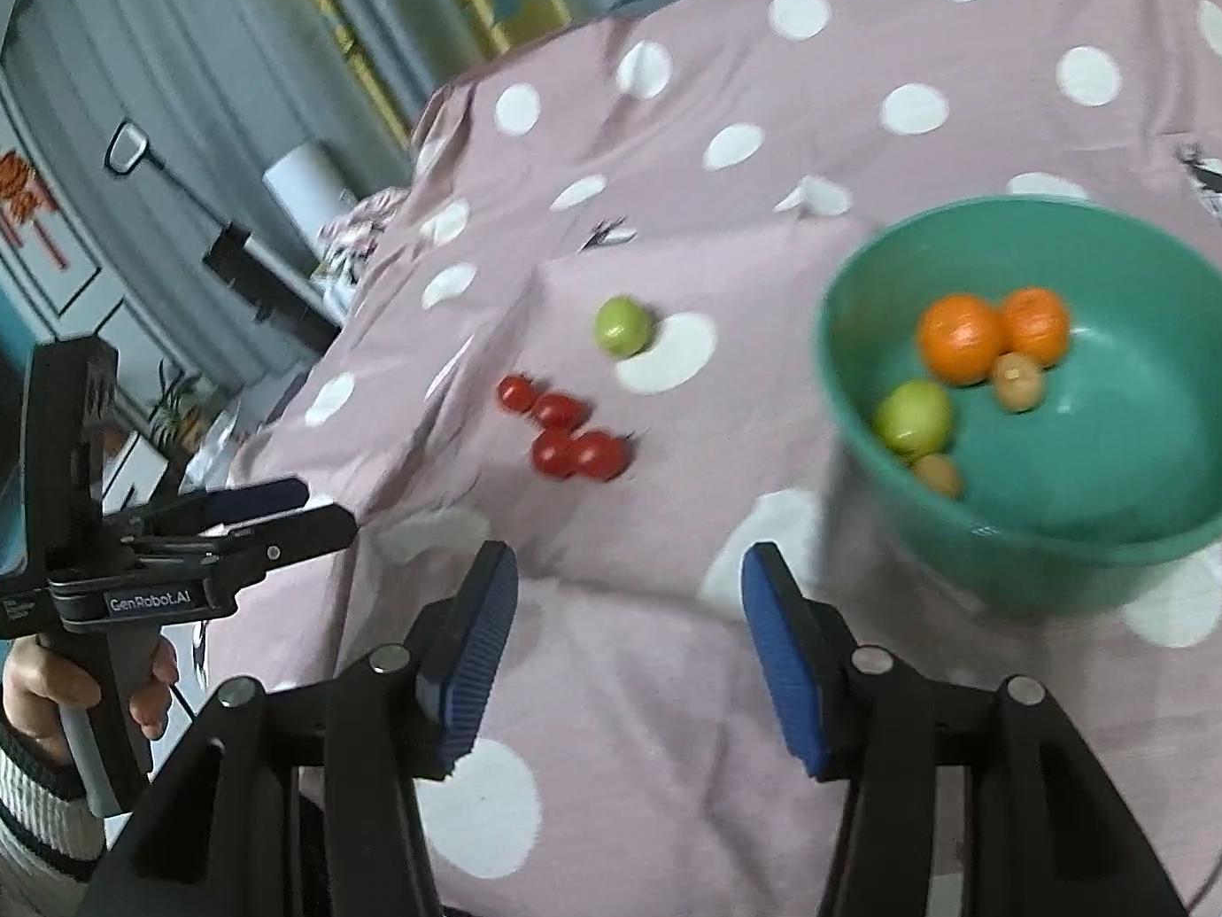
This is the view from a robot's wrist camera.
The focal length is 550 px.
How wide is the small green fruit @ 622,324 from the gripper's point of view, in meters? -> 0.04 m
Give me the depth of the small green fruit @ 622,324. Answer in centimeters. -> 36 cm
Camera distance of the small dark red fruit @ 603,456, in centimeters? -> 29 cm
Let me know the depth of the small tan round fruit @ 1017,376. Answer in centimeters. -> 21 cm
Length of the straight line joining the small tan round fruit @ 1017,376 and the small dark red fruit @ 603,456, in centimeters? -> 22 cm
